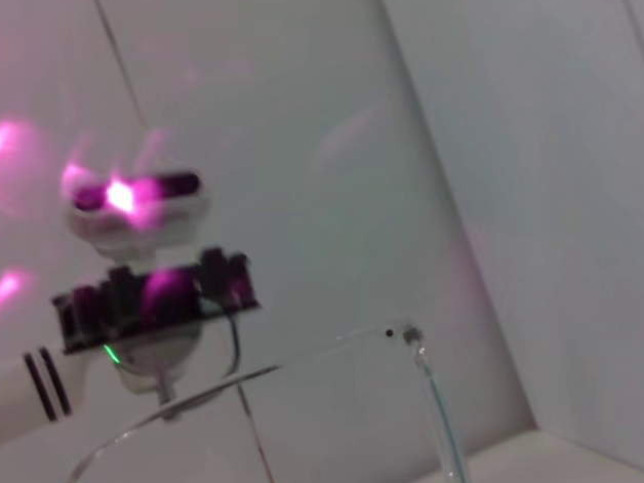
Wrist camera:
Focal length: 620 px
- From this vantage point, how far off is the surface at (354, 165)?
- 84.0cm.
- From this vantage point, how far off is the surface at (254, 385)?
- 80.7cm.
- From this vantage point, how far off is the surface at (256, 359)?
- 80.8cm.
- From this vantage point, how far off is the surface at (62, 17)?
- 75.0cm.
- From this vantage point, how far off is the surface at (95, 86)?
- 75.8cm.
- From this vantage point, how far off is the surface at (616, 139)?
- 53.6cm.
